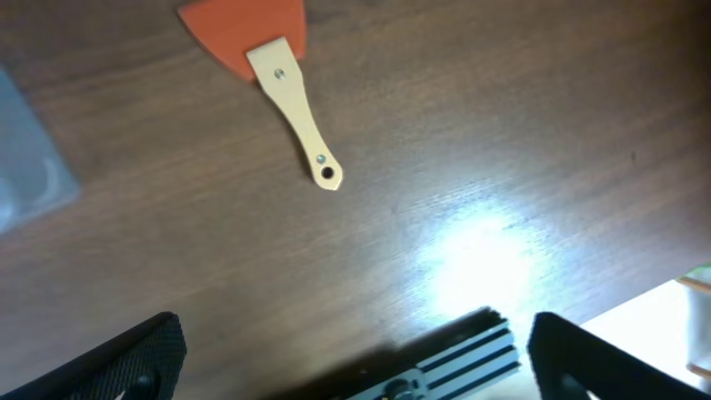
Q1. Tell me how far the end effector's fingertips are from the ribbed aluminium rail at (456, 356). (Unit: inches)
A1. 11.7 inches

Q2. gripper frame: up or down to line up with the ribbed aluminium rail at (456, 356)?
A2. down

